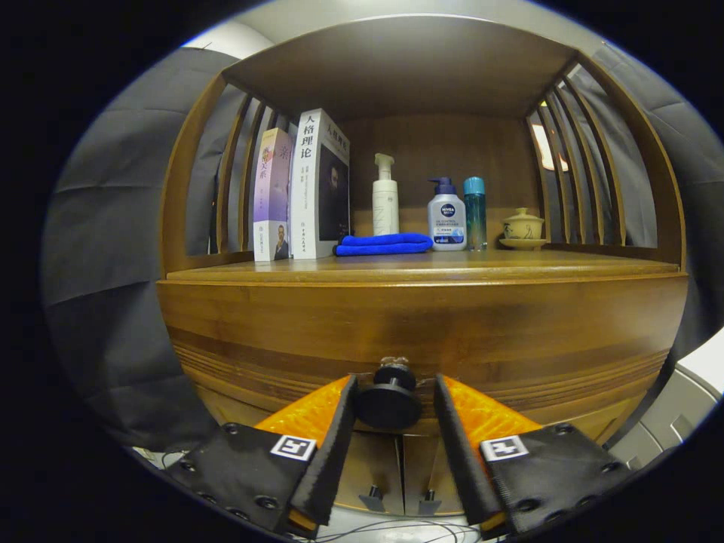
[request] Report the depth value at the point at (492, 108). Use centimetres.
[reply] 36.9 centimetres.
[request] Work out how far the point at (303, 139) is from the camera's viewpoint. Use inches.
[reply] About 12.1 inches from the camera.
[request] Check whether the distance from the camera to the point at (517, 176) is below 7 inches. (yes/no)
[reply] No.
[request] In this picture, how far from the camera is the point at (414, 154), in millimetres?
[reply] 460 millimetres, roughly.
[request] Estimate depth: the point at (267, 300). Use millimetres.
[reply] Looks like 173 millimetres.
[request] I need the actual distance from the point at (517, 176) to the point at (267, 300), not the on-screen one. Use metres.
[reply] About 0.522 metres, straight-line.
